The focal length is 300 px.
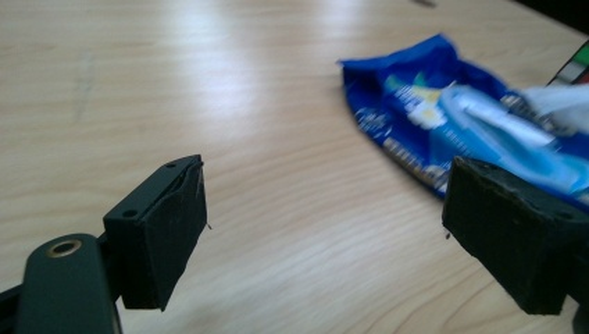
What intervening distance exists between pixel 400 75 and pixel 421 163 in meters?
0.088

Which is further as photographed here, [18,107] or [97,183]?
[18,107]

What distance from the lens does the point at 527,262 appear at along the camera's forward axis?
6.6 centimetres

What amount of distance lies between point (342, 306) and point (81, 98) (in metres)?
0.194

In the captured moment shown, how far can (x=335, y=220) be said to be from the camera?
158 millimetres

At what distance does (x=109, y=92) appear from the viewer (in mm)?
195

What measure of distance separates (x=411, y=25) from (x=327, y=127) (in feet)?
0.837

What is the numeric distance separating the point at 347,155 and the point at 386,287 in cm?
8.5

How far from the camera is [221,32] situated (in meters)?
0.277

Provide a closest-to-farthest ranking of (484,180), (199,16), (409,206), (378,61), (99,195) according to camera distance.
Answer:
(484,180)
(99,195)
(409,206)
(378,61)
(199,16)

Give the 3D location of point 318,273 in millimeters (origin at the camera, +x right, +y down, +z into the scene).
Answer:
(12, 49, 137)

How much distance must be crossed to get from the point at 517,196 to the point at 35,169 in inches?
7.73

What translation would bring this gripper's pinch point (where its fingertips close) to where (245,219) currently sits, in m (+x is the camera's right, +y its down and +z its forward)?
(-0.034, 0.020, 0.037)

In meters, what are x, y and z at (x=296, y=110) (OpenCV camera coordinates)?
(0.003, -0.040, 0.217)

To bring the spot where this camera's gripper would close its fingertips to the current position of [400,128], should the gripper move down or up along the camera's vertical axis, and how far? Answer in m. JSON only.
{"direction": "up", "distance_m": 0.033}

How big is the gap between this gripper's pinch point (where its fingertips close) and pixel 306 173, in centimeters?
6.5

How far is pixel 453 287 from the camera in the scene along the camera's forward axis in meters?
0.143

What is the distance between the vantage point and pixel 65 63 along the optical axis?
0.208 meters

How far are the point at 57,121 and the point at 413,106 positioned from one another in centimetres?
22.2

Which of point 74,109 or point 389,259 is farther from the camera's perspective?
point 74,109

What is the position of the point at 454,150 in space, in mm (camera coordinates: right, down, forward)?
(105, -10, 193)

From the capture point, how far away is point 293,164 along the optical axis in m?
0.180

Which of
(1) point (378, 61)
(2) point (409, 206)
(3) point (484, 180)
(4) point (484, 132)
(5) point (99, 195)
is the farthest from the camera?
(1) point (378, 61)

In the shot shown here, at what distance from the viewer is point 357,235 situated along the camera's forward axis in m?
0.154

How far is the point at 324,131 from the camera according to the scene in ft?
0.675

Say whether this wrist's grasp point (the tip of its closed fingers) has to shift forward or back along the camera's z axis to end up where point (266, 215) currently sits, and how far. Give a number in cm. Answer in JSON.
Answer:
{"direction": "forward", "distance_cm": 4.1}
